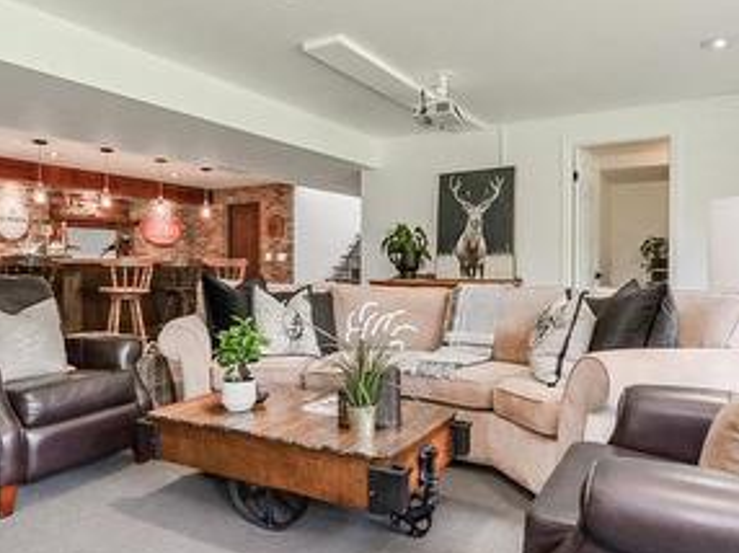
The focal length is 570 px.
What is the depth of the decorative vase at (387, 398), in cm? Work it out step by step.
Edge pixels: (388, 368), (388, 429)
True size ≈ 22.6 cm
Size in pixels = 429 - 368 = 61 px
Depth = focal length · true size / size in pixels = 570 · 22.6 / 61 = 211.2 cm
